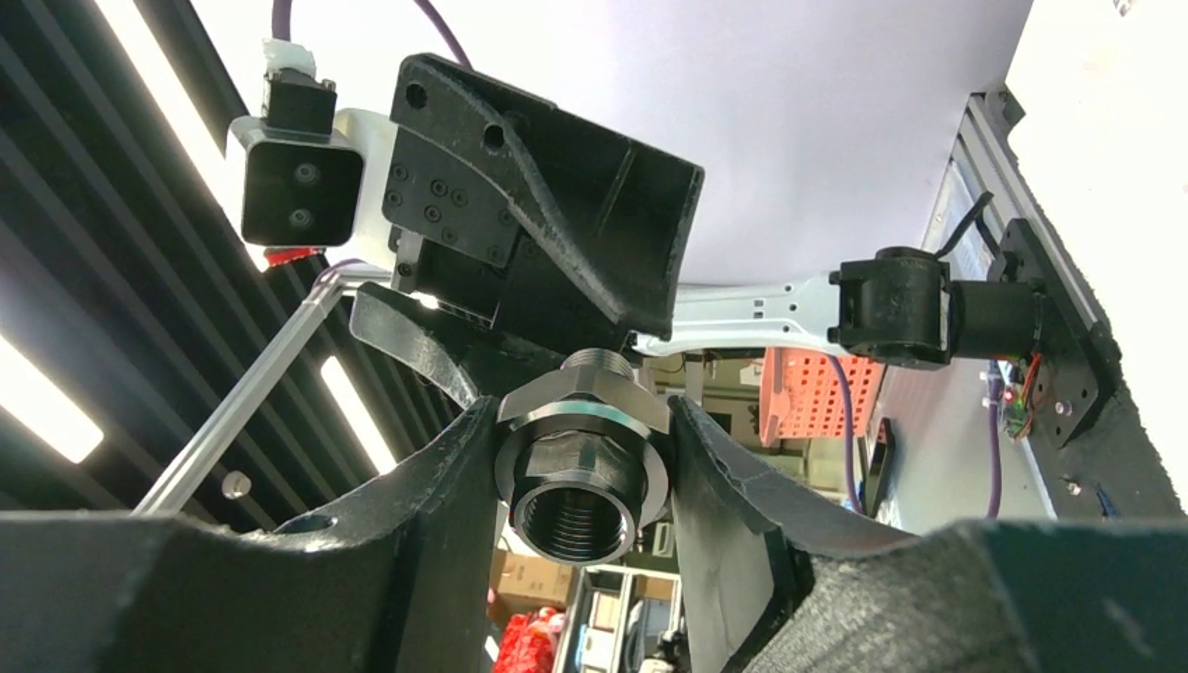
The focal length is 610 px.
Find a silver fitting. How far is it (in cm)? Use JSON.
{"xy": [583, 421], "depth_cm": 12.1}
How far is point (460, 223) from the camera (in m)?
0.220
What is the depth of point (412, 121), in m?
0.191
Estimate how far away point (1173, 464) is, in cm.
28.1
